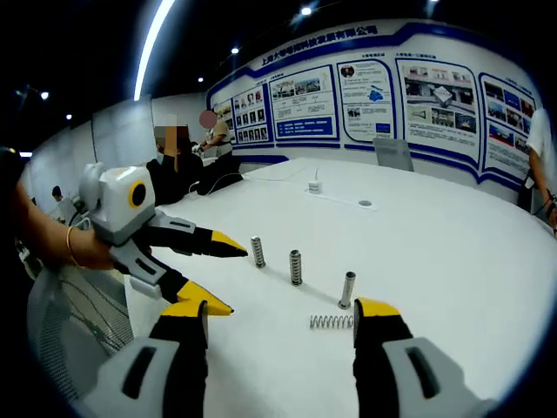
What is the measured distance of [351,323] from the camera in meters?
0.183

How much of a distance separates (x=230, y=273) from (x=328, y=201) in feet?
1.148

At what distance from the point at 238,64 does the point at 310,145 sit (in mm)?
2375

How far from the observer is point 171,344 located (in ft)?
0.170

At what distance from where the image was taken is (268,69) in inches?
91.11

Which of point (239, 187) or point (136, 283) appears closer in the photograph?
point (136, 283)

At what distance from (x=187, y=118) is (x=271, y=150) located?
2.728m

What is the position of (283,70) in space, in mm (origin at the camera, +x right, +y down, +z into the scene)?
(21, -2213, 2170)

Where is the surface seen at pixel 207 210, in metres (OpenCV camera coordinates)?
(-0.240, -0.016, 0.556)

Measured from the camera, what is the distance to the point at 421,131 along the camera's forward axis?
1.377 meters

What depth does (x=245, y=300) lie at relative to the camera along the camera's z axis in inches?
9.28

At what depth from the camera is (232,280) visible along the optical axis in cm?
27.4

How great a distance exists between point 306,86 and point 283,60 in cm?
67.1

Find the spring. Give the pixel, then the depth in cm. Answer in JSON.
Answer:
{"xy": [332, 322], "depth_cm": 18.9}

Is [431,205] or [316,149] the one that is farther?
[316,149]

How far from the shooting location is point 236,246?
211mm

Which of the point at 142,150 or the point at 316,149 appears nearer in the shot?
the point at 316,149

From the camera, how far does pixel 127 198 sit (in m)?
0.120
